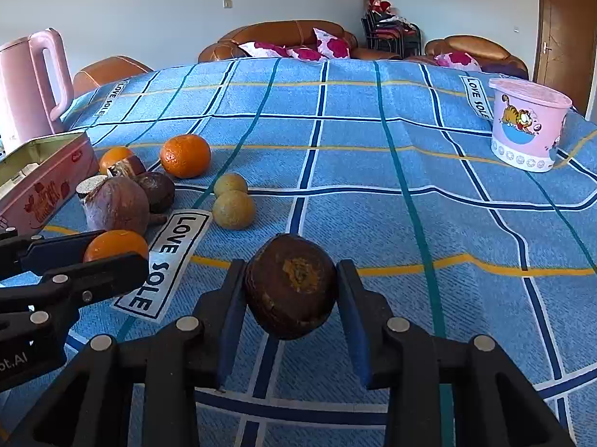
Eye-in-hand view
Question: Next: the dark brown wrinkled fruit near 290,281 or the orange near 186,154, which is closer to the camera?
Answer: The dark brown wrinkled fruit

Question: I'm about to grab the dark brown wrinkled fruit near 290,281. How wide is it? Report lengths in centimetres.
Answer: Approx. 3.6 centimeters

